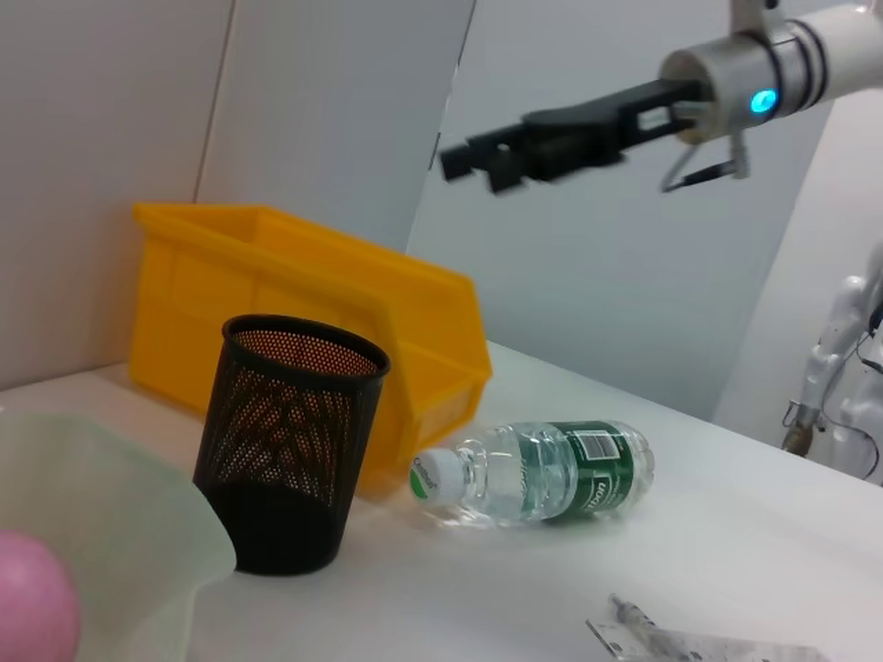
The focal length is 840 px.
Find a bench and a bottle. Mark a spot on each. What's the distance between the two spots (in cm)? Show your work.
Bench: pixel (771, 550), depth ≈ 58.8 cm
Bottle: pixel (538, 470), depth ≈ 49.6 cm
Offset in the image plane ≈ 18.6 cm
Depth offset = 58.8 - 49.6 = 9.2 cm
Straight-line distance = √(offset in the image plane² + depth offset²) = √(18.6² + 9.2²) = 20.8 cm
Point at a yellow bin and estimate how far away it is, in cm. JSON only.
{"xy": [200, 297], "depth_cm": 52.2}
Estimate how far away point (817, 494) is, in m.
0.73
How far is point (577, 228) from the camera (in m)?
0.94
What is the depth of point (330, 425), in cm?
38.3
